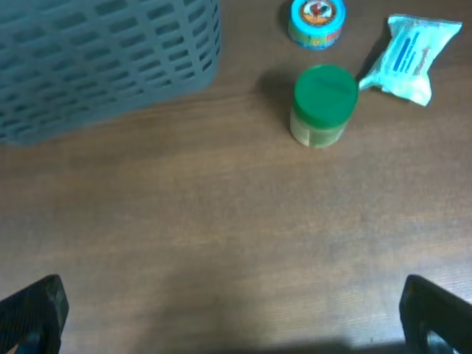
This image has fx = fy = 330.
| jaw tips to the small round tin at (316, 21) forward along the approach axis | 402 mm. |
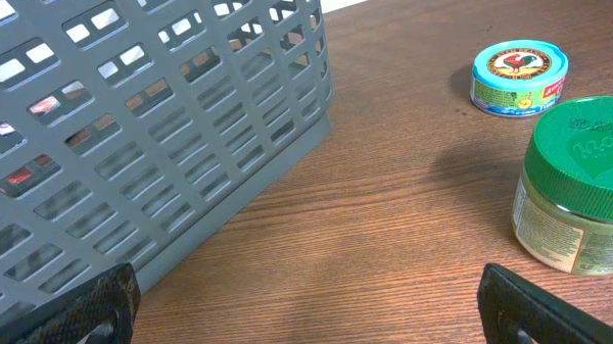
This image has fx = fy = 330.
| jaw tips to the small round tin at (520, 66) forward along the approach axis | 226 mm. |
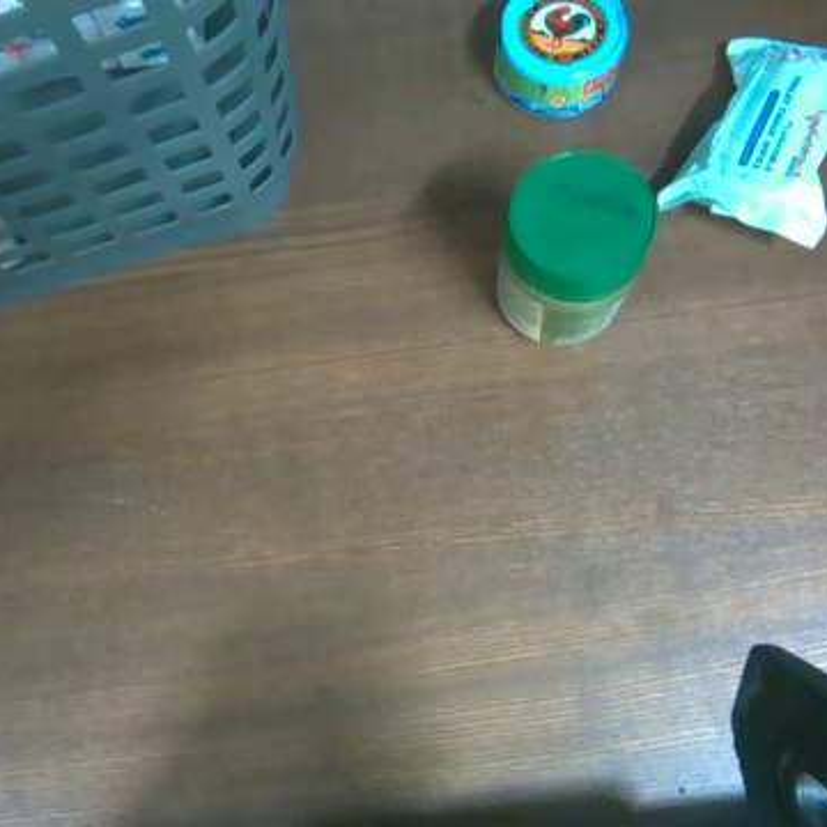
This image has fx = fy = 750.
| jaw tips to the small round tin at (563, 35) forward along the approach axis | 406 mm. |
